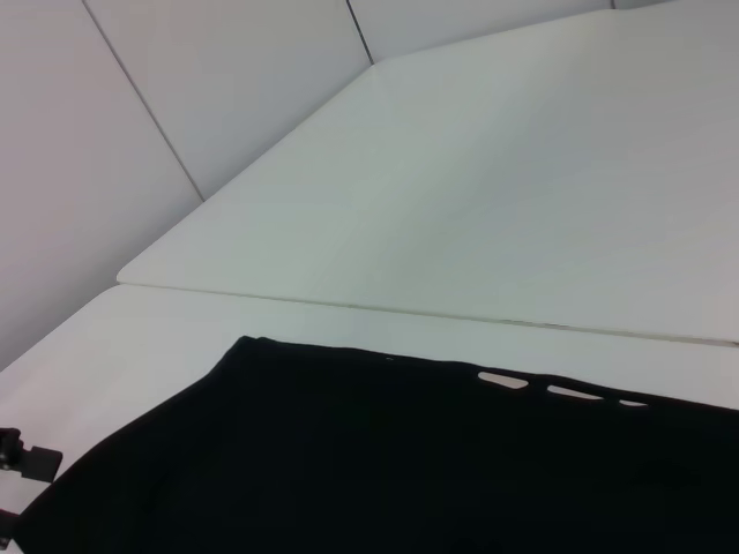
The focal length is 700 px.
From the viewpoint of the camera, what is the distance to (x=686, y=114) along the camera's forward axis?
60.0cm

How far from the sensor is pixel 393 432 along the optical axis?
0.418m

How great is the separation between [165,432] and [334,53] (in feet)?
2.452

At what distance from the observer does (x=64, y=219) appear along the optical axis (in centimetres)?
84.4

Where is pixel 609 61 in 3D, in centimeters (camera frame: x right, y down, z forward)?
(25.2, -23.6, 76.5)

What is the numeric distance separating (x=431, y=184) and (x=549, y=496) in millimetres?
410

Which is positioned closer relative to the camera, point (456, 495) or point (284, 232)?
point (456, 495)

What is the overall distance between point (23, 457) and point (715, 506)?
452mm

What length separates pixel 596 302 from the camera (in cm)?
44.7

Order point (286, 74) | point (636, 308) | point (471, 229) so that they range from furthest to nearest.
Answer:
point (286, 74), point (471, 229), point (636, 308)

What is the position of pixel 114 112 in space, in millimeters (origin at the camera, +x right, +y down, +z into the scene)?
(-322, -205, 867)

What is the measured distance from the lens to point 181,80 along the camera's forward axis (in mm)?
921

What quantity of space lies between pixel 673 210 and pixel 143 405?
431 millimetres

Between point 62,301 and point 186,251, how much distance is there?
0.172m

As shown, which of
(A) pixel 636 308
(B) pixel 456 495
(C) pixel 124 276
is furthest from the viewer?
(C) pixel 124 276

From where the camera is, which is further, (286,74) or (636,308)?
(286,74)

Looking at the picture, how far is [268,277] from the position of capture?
0.673 m

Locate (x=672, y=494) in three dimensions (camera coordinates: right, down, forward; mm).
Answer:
(132, 96, 315)

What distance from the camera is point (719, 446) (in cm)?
32.7

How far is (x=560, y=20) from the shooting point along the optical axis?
0.939 meters

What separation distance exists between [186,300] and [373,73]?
1.856ft

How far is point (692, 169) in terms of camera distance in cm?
52.9

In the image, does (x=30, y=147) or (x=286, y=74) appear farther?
(x=286, y=74)
